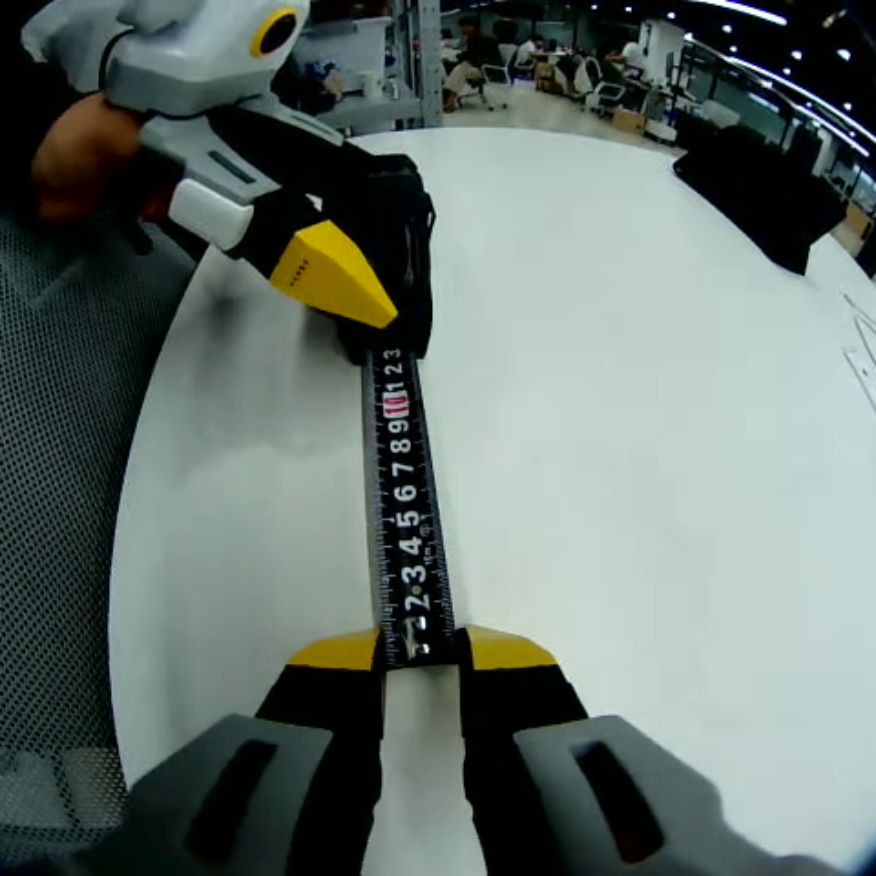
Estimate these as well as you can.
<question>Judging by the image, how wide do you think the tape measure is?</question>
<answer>0.024 m</answer>
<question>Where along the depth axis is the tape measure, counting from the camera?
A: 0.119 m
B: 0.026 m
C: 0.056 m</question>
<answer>A</answer>
